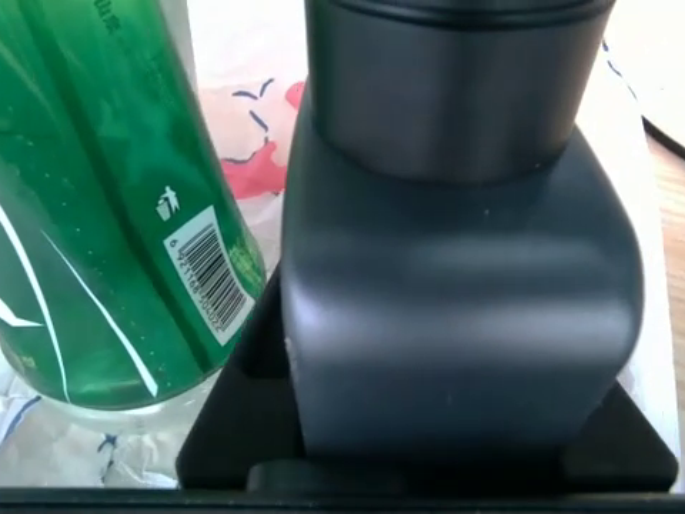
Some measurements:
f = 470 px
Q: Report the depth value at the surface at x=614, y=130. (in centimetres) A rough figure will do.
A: 25 centimetres
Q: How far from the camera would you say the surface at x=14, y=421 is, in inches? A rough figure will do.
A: 5 inches
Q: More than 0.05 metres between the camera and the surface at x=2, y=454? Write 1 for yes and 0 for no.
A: 1
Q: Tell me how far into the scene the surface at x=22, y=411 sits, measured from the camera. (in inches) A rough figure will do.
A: 5 inches
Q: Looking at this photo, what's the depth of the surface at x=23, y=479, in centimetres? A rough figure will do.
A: 12 centimetres
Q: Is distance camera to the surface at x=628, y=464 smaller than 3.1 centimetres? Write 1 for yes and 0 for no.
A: 0
